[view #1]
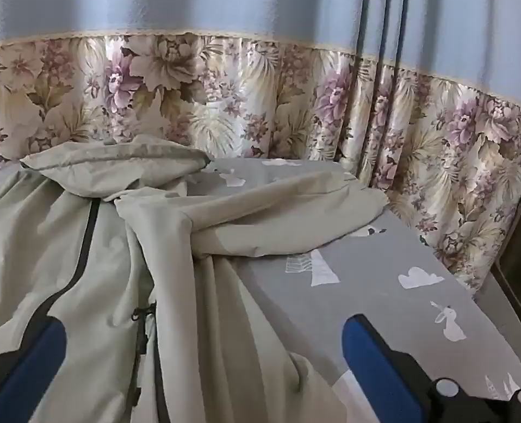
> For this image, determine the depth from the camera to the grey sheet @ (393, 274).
398 mm.
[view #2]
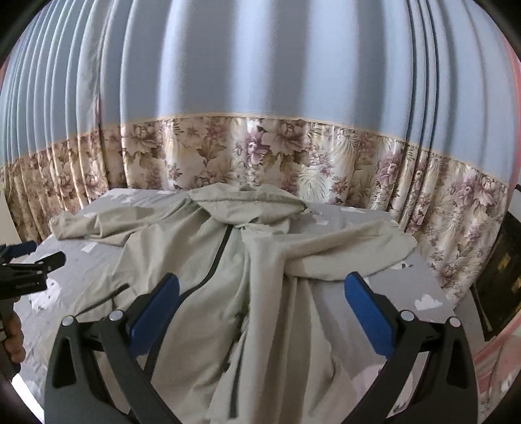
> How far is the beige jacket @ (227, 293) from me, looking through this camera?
256 mm.
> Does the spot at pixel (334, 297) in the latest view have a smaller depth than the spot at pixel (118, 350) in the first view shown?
No.
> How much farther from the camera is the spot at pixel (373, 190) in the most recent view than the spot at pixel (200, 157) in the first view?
106 mm.
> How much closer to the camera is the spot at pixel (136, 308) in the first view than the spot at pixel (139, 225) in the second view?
131 mm.
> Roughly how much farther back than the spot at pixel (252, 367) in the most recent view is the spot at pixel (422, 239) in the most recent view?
510 mm.
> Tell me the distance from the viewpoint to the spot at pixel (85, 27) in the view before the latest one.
521 mm.
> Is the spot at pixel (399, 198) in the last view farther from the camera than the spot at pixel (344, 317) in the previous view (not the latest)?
Yes.
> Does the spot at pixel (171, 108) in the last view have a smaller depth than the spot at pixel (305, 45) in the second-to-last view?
Yes.
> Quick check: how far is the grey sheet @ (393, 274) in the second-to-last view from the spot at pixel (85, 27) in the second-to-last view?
682 mm.
